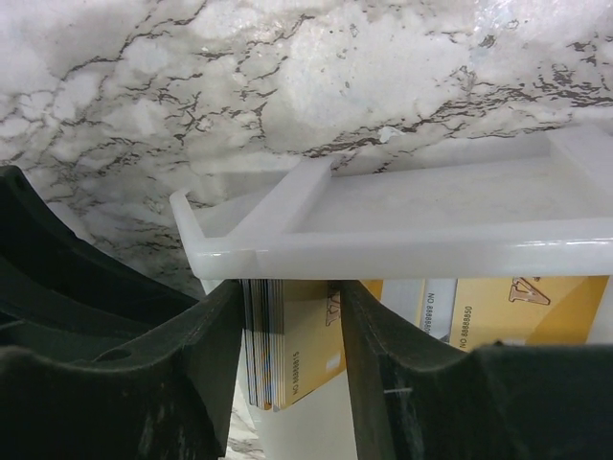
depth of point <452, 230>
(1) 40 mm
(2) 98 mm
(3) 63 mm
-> (2)
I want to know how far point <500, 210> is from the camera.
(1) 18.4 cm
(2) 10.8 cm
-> (2)
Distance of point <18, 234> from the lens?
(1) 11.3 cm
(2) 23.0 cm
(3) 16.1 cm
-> (3)
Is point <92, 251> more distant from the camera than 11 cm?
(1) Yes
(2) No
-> (1)
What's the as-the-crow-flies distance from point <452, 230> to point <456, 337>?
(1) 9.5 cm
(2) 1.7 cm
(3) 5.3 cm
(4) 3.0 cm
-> (1)
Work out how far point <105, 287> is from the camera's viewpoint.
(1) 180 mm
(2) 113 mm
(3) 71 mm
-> (1)
